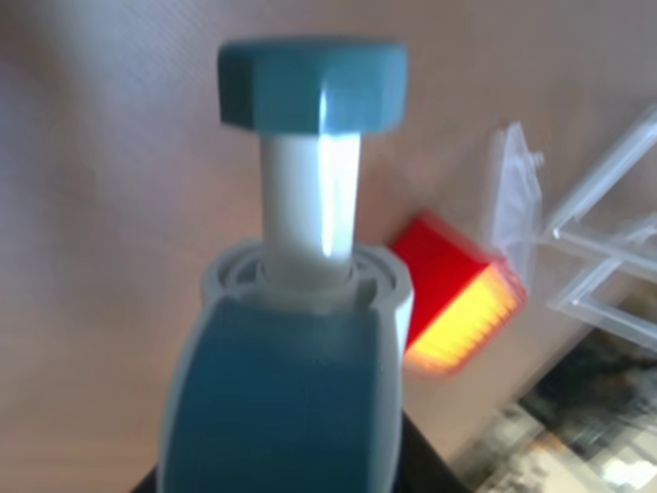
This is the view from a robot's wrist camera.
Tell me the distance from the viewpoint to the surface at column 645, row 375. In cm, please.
196.3 cm
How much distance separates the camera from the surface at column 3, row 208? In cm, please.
15.2 cm
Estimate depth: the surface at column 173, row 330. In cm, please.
24.4 cm
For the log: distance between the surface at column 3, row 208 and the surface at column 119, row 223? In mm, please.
44 mm
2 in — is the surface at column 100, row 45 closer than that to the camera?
no
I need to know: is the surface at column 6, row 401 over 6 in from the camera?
yes
